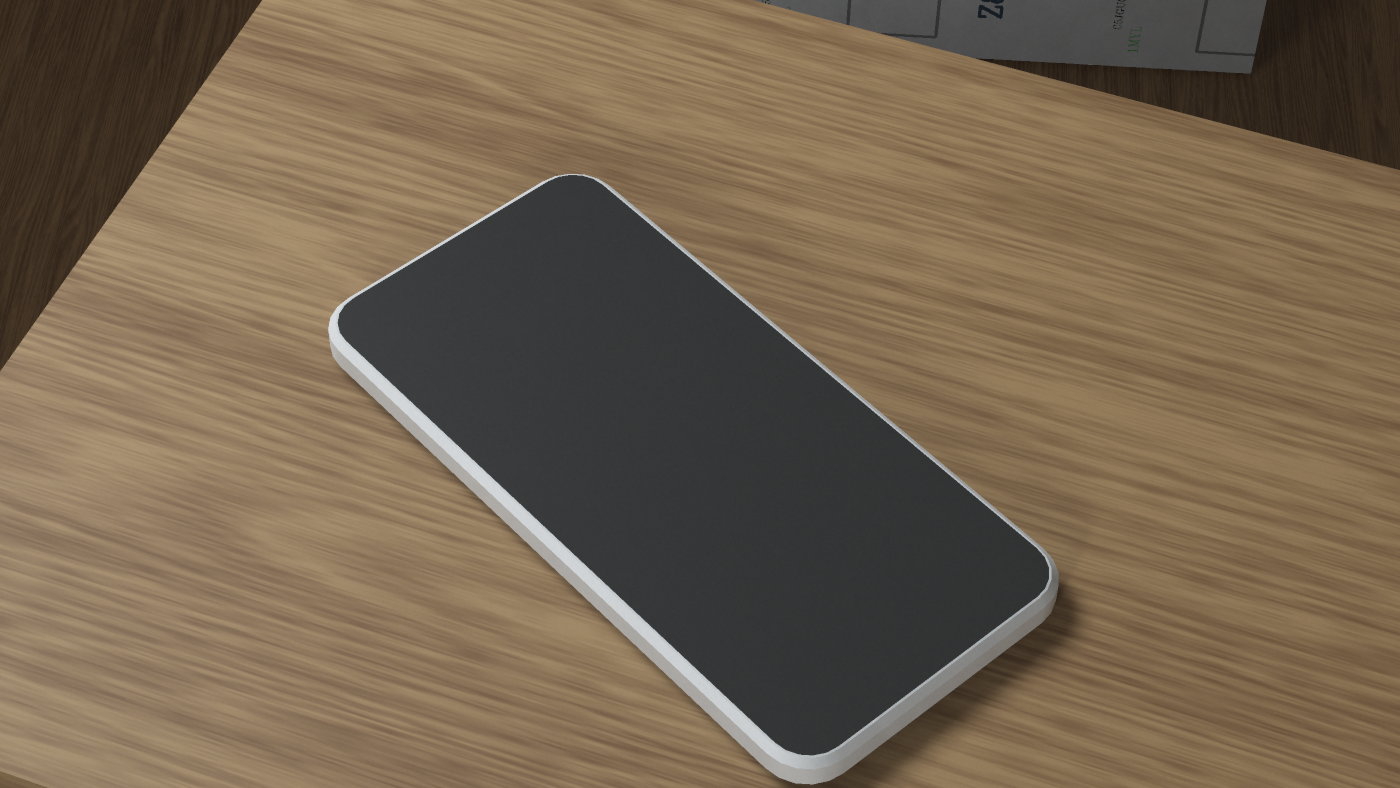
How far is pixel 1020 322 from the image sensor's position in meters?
0.62

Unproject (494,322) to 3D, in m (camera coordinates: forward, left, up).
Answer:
(0.609, 0.042, 0.015)

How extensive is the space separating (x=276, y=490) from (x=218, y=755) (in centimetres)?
6.3

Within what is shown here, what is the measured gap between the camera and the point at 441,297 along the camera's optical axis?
0.61 metres

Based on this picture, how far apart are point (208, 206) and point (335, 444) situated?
2.92 inches

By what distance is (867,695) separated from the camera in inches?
21.64

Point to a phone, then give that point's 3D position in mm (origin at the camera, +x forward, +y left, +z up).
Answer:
(696, 474), at (584, 1, -16)

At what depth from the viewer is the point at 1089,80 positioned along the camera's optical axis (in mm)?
2836

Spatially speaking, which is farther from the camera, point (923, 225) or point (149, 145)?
point (149, 145)

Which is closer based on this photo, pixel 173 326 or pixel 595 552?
pixel 595 552

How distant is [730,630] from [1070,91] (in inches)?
6.92

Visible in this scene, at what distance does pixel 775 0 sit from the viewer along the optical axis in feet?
9.21

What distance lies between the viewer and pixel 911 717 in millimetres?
553

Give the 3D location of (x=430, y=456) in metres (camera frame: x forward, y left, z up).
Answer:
(0.596, 0.054, -0.013)

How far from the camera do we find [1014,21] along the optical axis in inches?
110.59

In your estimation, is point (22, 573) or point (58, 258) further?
point (58, 258)

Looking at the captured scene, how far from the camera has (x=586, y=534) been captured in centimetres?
57.3

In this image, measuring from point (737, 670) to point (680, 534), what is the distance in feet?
0.11
